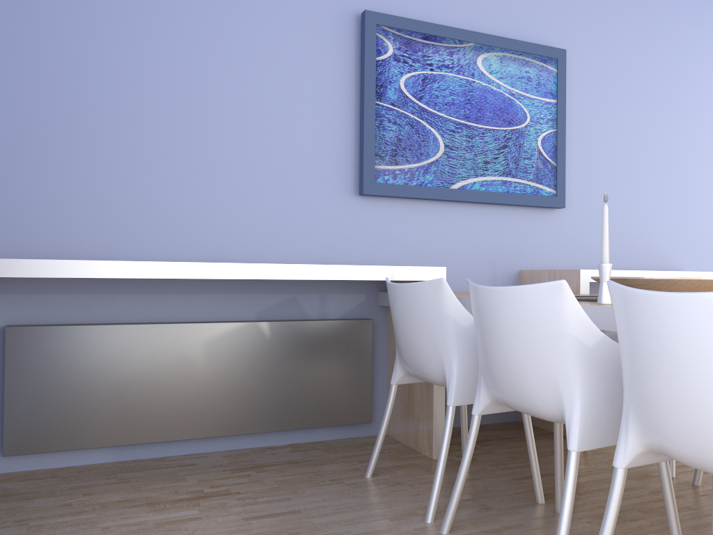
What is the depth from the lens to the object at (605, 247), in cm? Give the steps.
Edge pixels: (606, 192), (604, 304)
Actual size across the view ≈ 34.6 cm
Size in pixels = √((606 − 604)² + (304 − 192)²) = 112 px
Focal length ≈ 620 px
Depth = focal length × actual size ÷ size in pixels = 620 × 34.6 ÷ 112 = 191.5 cm
